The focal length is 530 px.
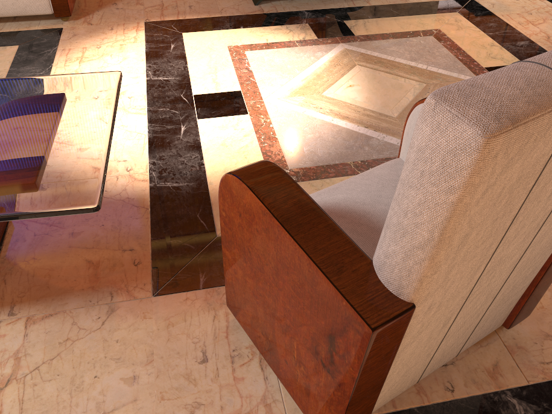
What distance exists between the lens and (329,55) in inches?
119

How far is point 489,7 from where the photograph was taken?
3605mm

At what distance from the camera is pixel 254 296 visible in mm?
1356

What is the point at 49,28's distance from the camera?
3291 millimetres

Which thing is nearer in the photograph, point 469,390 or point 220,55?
point 469,390

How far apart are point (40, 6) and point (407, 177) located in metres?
3.20

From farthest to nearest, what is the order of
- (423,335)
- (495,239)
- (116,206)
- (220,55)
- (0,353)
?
1. (220,55)
2. (116,206)
3. (0,353)
4. (423,335)
5. (495,239)

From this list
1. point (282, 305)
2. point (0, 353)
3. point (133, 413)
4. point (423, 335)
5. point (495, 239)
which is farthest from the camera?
point (0, 353)

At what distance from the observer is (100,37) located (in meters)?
3.19

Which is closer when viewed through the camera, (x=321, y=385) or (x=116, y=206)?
(x=321, y=385)

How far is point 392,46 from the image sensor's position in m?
3.12

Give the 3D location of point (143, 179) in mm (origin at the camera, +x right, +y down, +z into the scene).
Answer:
(-531, -110, 2133)

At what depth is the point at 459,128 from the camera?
703 millimetres

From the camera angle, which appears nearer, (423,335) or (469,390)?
(423,335)

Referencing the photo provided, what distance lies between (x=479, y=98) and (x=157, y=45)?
271 cm

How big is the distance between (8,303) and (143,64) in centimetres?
166

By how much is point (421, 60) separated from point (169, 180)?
1663mm

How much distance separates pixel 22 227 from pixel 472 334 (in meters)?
1.53

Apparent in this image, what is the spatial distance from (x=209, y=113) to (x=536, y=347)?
167 cm

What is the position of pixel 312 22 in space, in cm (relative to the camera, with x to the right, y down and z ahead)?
(23, -119, 339)

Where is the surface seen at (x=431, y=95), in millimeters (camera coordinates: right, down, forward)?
(215, -155, 732)

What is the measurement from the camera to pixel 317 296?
1040 mm

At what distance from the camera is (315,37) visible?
10.5 ft
